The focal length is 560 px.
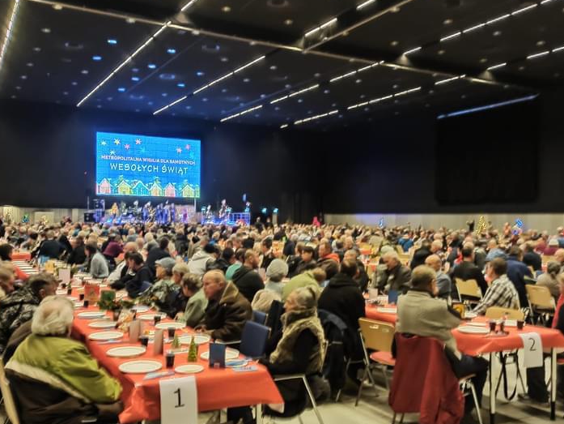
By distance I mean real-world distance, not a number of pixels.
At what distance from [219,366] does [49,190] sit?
2319cm

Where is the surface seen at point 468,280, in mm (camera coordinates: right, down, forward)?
(2435, 898, 7319)

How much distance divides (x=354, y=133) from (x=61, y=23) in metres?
17.8

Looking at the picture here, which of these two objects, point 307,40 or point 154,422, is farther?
point 307,40

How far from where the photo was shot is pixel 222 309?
4580 millimetres

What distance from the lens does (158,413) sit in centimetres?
287

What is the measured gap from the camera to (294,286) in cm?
502

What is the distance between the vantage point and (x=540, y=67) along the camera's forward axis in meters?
16.8

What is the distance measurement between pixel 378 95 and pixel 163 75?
7825mm

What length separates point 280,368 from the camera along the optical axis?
139 inches

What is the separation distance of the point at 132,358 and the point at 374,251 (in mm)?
8156

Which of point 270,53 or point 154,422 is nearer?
point 154,422

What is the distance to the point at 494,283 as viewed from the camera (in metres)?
5.44

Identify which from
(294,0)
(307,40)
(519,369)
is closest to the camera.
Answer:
(519,369)

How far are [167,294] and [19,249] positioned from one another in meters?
8.88

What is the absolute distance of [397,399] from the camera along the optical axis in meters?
4.07

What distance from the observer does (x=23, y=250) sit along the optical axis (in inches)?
490

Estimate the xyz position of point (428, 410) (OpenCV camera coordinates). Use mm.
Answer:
(1011, 1369, 3849)

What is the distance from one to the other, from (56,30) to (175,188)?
13.1 meters

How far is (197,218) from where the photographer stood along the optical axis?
86.6 feet

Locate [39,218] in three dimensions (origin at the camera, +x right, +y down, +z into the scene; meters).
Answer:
(-10.23, 0.28, 23.62)

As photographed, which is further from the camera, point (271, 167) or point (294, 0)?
point (271, 167)

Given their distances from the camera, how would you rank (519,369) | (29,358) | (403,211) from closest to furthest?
(29,358), (519,369), (403,211)
